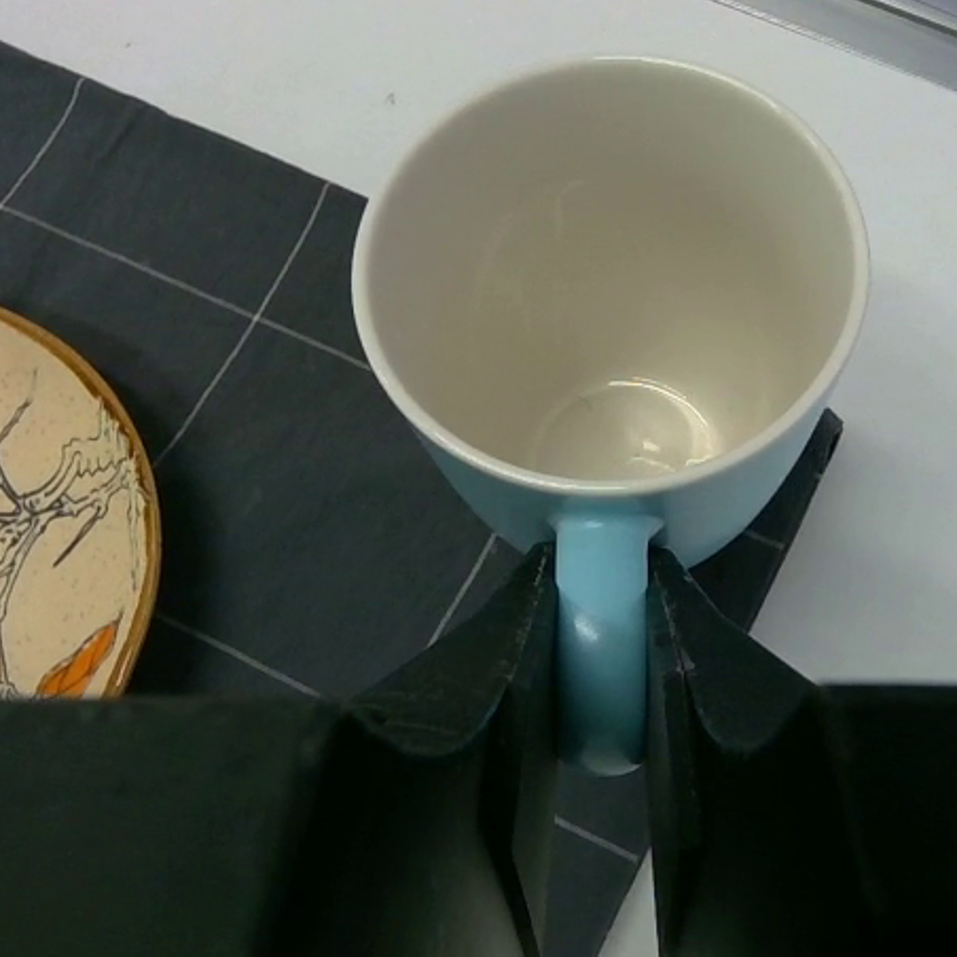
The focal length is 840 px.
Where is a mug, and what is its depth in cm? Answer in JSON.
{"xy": [615, 267], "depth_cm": 18.0}
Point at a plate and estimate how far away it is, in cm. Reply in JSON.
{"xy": [45, 521], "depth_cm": 22.8}
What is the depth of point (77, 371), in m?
0.226
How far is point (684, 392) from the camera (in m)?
0.198
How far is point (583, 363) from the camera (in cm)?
19.7
